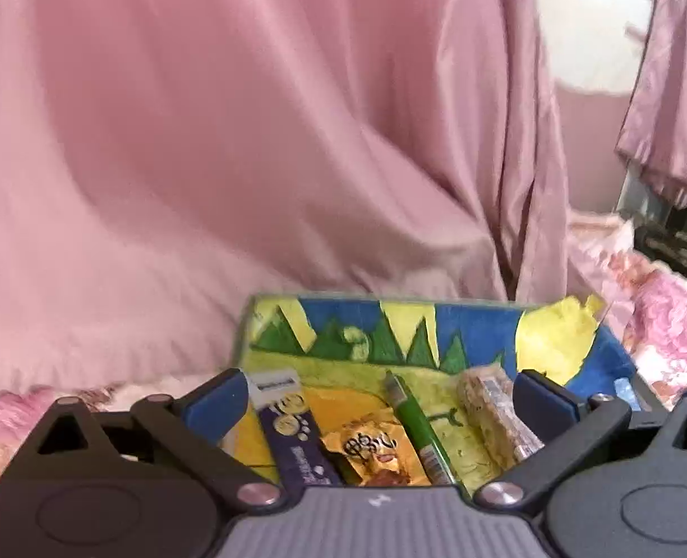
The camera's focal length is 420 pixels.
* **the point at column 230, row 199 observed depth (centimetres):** 31.9
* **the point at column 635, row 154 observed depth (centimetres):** 58.7
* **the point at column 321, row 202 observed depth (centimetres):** 30.9
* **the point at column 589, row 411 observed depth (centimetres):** 9.2
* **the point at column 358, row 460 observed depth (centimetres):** 24.7
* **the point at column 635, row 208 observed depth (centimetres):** 67.9
